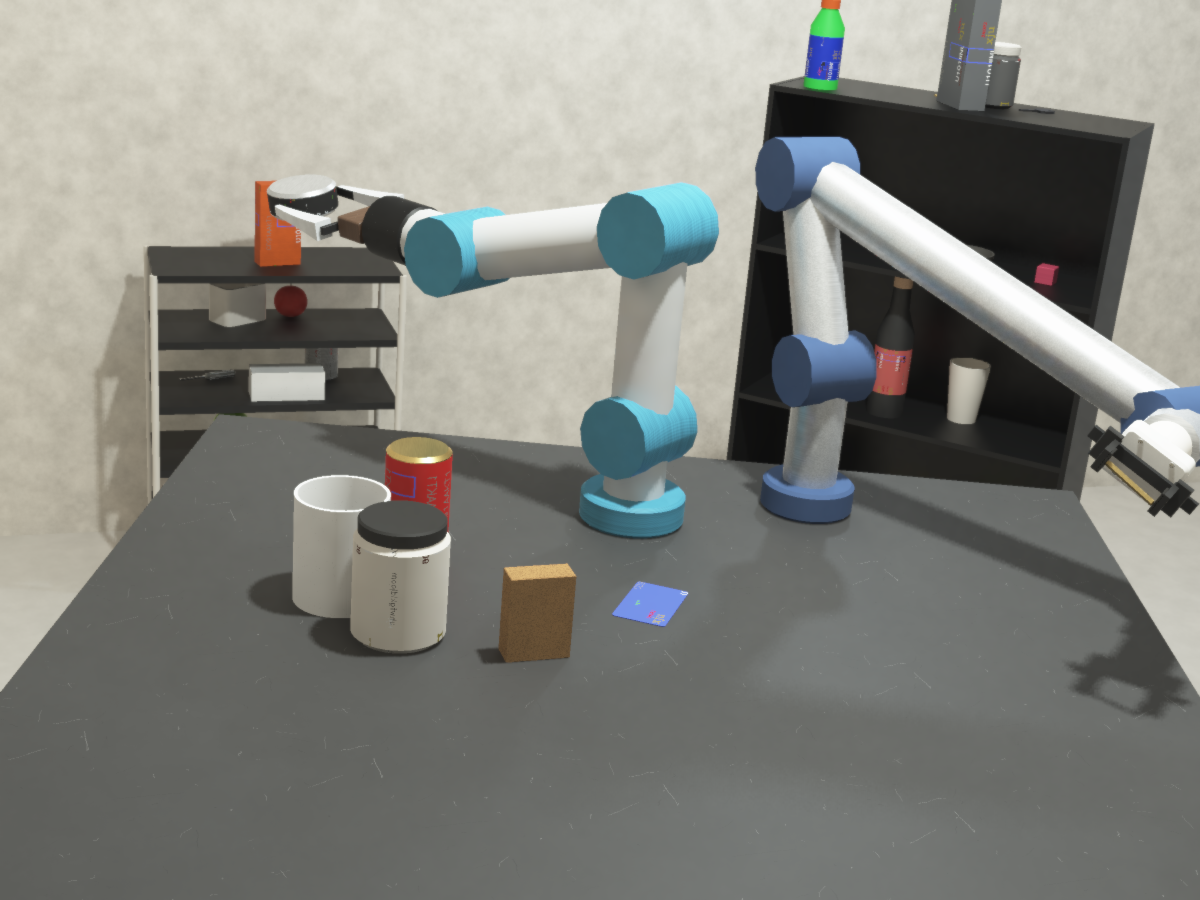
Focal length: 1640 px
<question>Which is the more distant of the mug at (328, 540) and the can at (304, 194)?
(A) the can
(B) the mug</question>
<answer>A</answer>
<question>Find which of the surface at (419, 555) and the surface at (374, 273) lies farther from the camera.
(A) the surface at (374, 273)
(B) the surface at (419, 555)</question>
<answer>A</answer>
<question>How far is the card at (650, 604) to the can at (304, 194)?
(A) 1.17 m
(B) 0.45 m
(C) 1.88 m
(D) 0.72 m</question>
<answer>D</answer>
